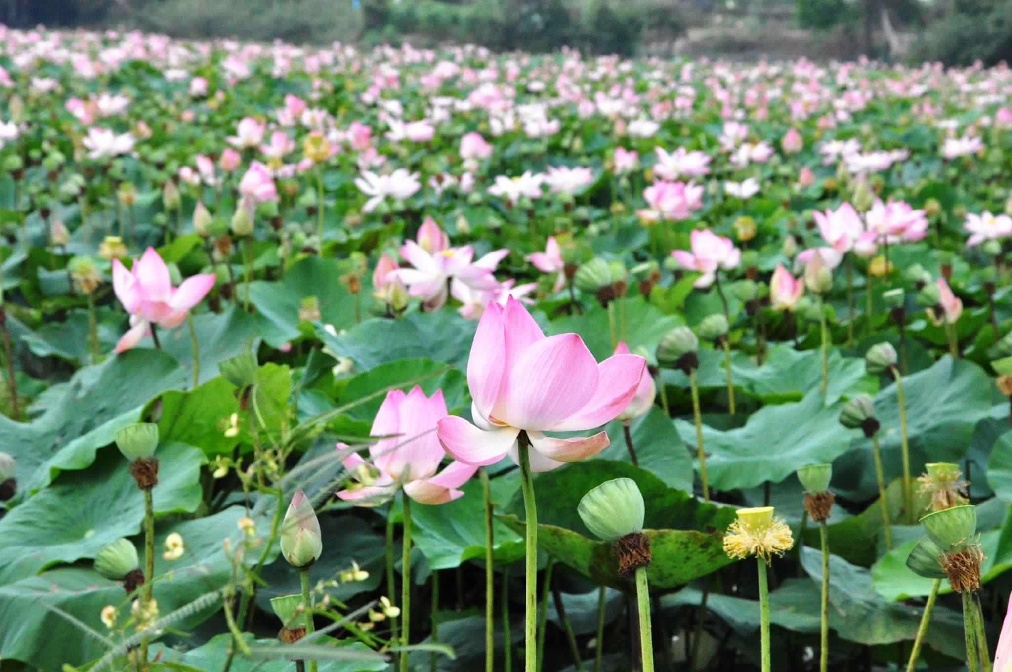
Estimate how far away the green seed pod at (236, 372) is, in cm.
330.4
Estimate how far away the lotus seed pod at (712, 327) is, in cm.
411.9
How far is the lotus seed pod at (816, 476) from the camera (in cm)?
312.5
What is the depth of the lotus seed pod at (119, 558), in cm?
301.9
